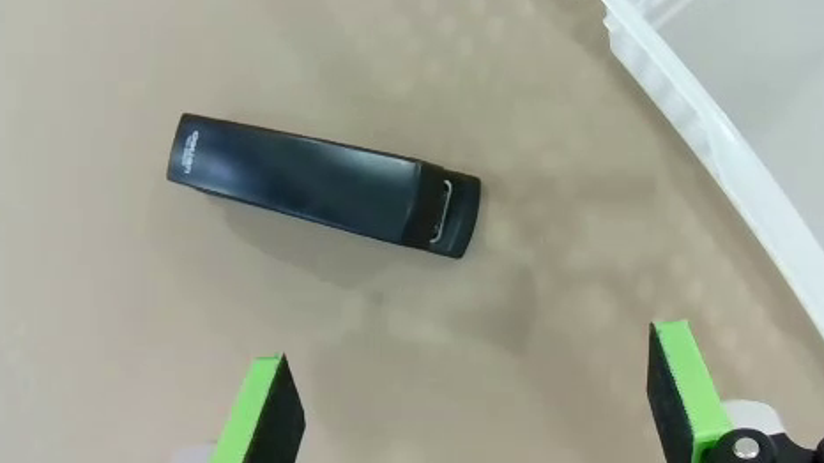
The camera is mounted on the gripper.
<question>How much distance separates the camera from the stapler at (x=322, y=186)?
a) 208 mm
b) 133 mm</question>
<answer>a</answer>
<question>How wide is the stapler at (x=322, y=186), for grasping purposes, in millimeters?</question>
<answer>27 mm</answer>
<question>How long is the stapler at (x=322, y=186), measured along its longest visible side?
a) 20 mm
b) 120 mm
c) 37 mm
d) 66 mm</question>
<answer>b</answer>
